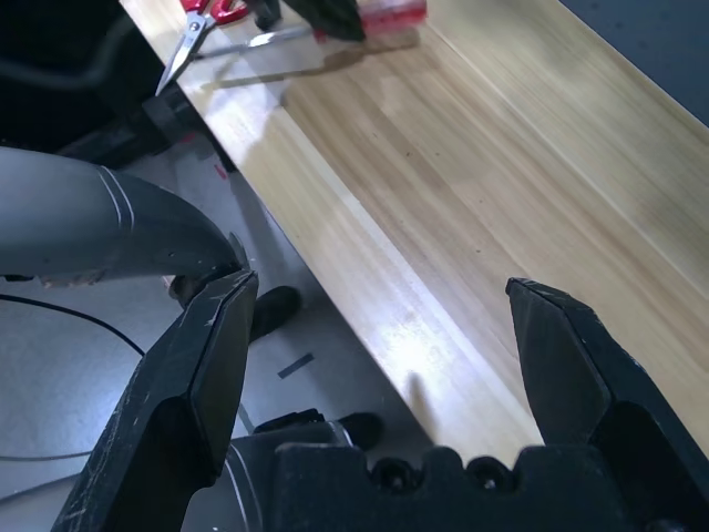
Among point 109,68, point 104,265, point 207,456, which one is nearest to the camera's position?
point 207,456

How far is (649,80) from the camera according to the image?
319mm

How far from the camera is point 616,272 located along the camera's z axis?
27.5 centimetres

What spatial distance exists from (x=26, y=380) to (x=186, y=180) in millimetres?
538

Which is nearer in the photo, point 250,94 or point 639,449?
point 639,449

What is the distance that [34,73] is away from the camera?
836 mm

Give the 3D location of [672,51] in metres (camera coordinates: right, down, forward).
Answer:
(0.228, -0.147, 0.298)

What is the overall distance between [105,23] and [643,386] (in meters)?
0.997

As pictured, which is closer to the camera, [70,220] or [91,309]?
[70,220]

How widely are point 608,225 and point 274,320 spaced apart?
0.661m

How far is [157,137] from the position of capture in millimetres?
977

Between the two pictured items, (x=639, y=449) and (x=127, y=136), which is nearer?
(x=639, y=449)

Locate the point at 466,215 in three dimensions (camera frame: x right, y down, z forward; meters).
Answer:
(0.082, -0.033, 0.292)

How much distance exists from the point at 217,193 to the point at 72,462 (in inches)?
24.29

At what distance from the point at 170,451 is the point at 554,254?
266mm

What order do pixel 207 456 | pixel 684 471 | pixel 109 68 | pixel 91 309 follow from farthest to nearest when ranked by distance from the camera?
1. pixel 91 309
2. pixel 109 68
3. pixel 207 456
4. pixel 684 471

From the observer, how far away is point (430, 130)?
0.314m

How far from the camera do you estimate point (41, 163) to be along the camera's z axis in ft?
1.067

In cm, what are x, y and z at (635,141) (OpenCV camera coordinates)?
(20.5, -8.6, 30.3)

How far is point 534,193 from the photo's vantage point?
11.59 inches

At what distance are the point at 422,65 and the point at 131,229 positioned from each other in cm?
26.9

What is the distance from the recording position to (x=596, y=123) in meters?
0.310

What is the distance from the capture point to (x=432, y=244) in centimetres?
28.7
